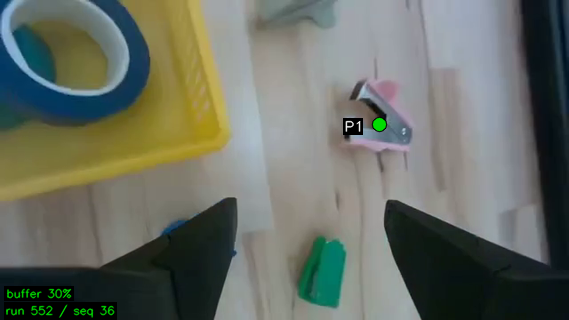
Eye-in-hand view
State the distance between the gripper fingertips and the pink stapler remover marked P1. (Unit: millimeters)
Close to 104 millimetres.
